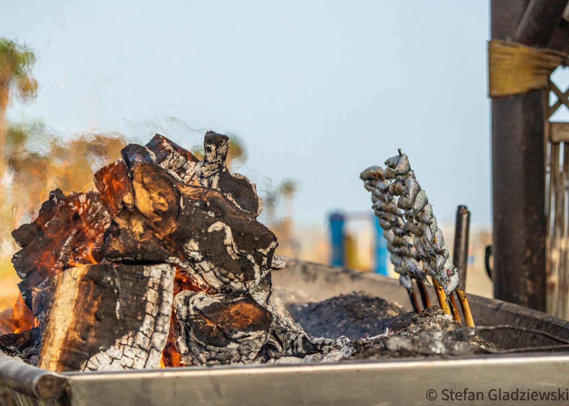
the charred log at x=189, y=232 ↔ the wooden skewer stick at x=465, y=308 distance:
594 mm
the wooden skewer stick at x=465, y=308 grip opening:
15 mm
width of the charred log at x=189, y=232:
156 mm
